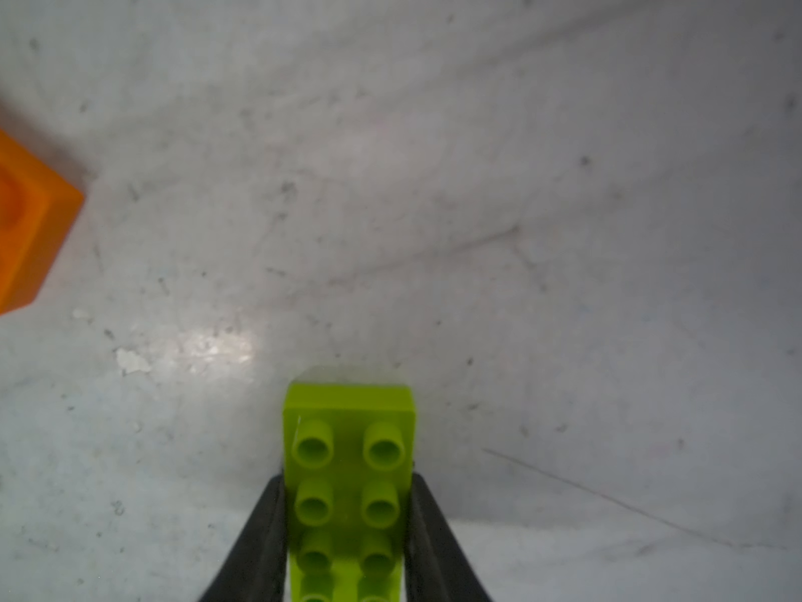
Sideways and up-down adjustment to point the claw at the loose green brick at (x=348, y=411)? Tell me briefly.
0.0 inches left and 1.3 inches up, then it's aligned.
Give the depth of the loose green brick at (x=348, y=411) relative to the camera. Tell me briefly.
That's 3.0 inches.
